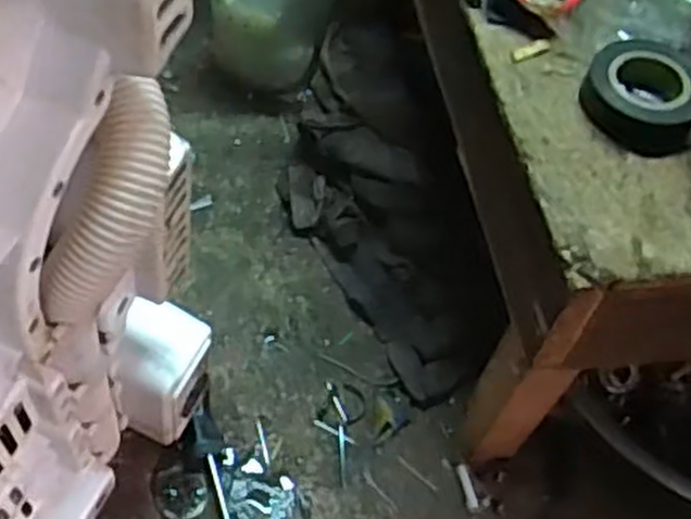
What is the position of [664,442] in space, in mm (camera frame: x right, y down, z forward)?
(229, 132, 646)

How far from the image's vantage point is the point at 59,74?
29.8 cm

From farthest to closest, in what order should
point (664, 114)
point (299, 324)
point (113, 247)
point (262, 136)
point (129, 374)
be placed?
1. point (262, 136)
2. point (299, 324)
3. point (129, 374)
4. point (664, 114)
5. point (113, 247)

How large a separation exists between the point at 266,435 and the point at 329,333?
0.110 meters

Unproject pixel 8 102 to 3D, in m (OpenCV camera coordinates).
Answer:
(-0.128, -0.060, 0.296)

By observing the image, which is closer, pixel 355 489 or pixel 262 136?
pixel 355 489

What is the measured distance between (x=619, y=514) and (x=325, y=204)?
35.0cm

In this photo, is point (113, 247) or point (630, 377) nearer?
point (113, 247)

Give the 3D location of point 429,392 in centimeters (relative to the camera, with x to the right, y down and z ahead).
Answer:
(6.9, 11.1, 71.4)

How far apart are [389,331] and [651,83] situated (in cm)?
34.3

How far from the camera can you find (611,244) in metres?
0.420

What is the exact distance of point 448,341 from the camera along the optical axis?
72.7 centimetres

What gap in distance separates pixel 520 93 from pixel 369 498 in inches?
14.02

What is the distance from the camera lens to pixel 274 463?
2.232 ft

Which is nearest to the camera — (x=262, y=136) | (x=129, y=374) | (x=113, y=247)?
(x=113, y=247)

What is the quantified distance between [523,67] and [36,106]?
28.5 centimetres

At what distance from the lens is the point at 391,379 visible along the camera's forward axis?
72.5 cm

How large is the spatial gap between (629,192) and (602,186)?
13 millimetres

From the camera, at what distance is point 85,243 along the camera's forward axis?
342 millimetres

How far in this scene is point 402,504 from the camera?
26.50 inches

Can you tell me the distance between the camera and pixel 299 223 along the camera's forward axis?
2.576 feet

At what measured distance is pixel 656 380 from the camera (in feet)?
2.163

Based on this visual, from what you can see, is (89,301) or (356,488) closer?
(89,301)
